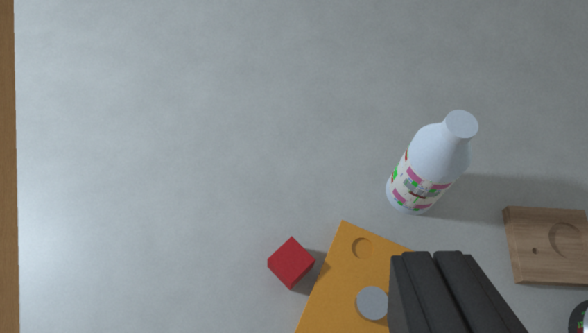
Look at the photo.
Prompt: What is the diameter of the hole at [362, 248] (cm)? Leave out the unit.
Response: 2.5

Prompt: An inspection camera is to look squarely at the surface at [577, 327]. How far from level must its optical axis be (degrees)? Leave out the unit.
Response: 0

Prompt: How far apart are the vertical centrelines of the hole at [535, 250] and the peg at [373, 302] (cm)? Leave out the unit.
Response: 20.4

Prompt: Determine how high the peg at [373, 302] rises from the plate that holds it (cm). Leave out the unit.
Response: 1.3

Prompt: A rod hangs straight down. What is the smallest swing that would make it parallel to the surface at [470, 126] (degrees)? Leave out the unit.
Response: 90

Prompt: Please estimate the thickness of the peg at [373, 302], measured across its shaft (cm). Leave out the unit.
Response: 3.3

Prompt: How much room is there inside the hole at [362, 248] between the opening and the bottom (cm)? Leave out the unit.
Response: 0.4

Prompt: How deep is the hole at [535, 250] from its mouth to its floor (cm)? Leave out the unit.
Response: 0.5

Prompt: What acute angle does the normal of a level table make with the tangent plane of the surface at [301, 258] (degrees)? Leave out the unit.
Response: 90

